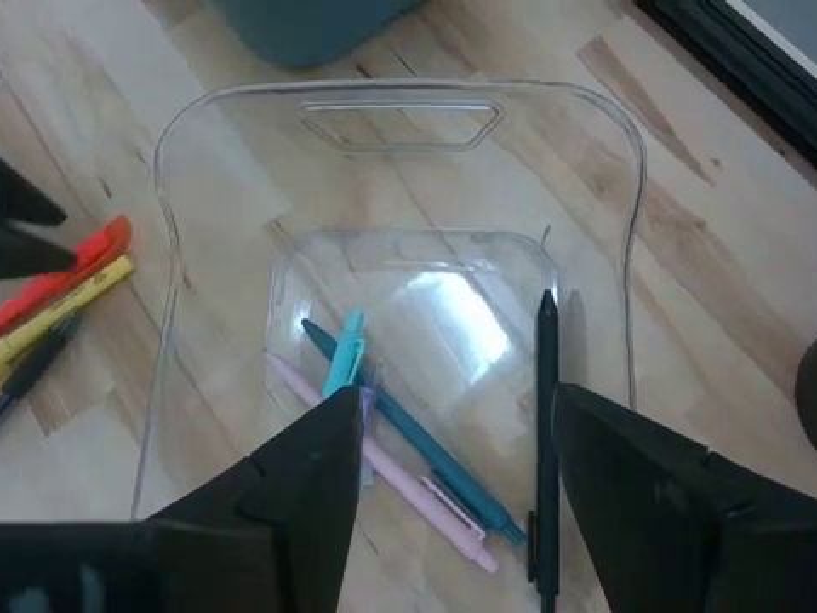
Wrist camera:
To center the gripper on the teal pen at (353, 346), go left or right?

Easy: left.

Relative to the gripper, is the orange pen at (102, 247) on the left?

yes

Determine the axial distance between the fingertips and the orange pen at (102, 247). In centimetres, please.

The orange pen at (102, 247) is 20.2 centimetres ahead.

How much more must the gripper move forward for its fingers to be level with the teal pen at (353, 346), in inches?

5.4 inches from the fingertips.

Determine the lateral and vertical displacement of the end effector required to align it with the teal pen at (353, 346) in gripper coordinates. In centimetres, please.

It's 3.5 centimetres left and 4.9 centimetres down.

